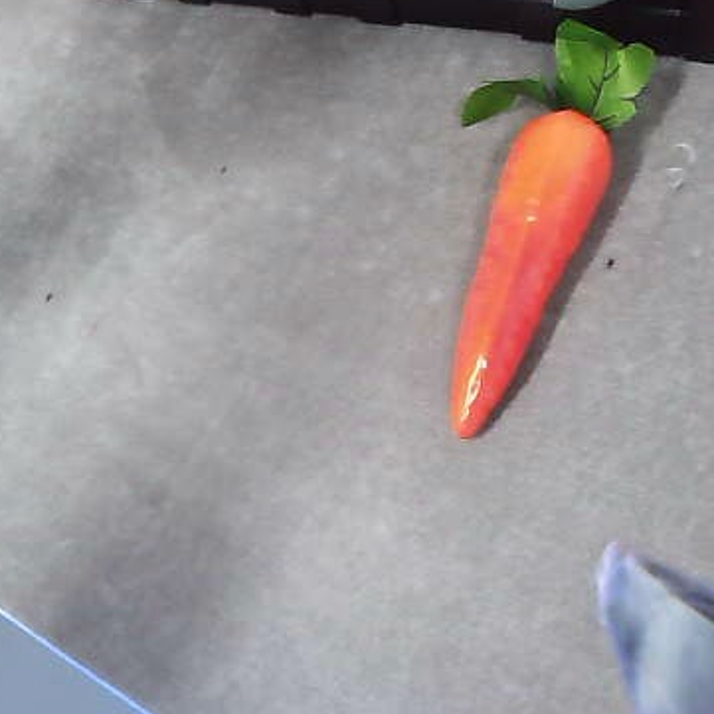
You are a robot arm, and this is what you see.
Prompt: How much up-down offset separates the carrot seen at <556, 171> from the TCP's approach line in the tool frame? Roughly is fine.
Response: up 3 cm

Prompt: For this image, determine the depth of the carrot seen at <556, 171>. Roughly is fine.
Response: about 36 cm

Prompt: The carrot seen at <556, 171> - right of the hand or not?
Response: yes

